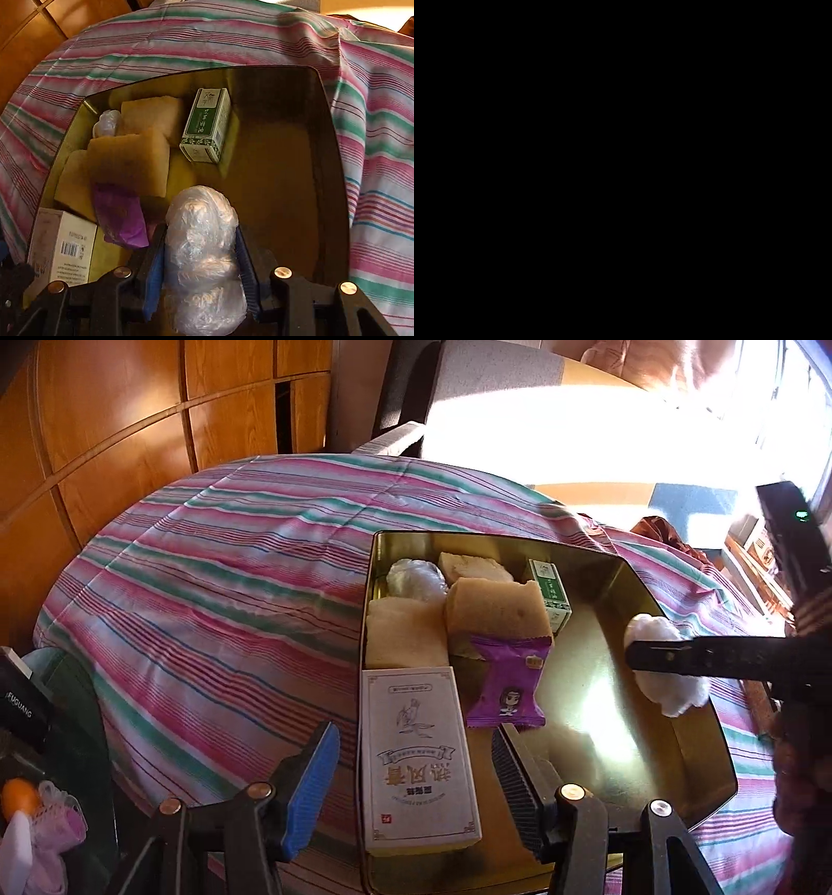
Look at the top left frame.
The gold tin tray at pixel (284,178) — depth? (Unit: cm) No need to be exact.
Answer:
19
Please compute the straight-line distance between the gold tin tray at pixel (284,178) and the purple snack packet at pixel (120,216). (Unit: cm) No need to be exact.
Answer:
15
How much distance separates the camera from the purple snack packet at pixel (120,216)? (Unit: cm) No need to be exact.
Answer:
18
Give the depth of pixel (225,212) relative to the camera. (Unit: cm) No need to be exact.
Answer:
10
